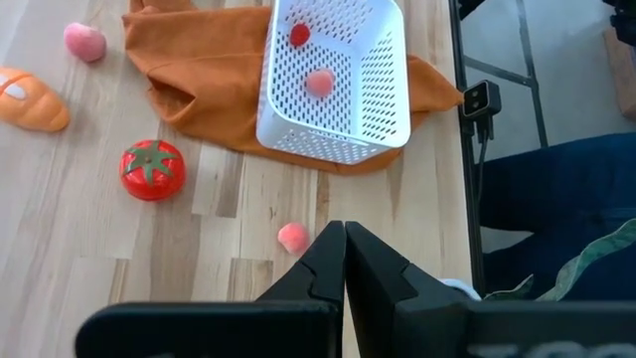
Between the tomato at (151, 164) and the image centre, which has the smaller pixel x-coordinate, the centre or the object?
A) the centre B) the object
Answer: B
Which edge of the image, right or left, is the tomato at (151, 164) closer to than the gripper is?
A) left B) right
Answer: A
